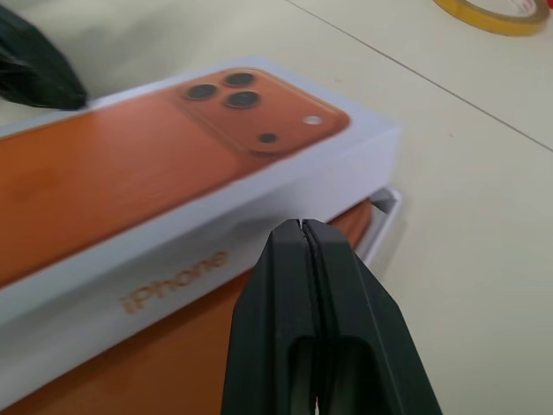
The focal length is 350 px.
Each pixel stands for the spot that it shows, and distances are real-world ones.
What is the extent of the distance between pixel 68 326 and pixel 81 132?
0.240 feet

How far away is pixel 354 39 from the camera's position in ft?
0.88

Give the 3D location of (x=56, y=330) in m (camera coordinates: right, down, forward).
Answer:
(-0.057, 0.032, 0.088)

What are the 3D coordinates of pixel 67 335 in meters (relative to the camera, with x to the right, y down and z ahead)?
(-0.055, 0.034, 0.090)

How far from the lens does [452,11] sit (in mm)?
305

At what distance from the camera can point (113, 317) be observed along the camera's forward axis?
0.09m

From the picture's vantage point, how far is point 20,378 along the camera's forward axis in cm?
8.8

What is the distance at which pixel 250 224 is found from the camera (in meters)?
0.11

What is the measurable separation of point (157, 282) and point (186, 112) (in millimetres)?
73

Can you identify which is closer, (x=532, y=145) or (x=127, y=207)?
(x=127, y=207)

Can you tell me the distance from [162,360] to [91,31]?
0.22m

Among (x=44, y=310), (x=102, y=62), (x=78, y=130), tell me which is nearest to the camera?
(x=44, y=310)

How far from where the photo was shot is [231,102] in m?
0.15

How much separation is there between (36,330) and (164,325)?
0.03m

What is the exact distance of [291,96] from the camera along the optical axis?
0.15 metres

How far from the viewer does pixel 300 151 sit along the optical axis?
0.12 metres

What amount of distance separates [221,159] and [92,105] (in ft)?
0.23

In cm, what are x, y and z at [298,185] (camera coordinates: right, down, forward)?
(0.7, -0.7, 11.6)

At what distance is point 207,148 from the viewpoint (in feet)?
0.41

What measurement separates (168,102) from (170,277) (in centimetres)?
8.0

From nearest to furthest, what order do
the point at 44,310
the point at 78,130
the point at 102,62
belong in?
the point at 44,310, the point at 78,130, the point at 102,62

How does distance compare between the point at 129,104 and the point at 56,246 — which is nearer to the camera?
the point at 56,246
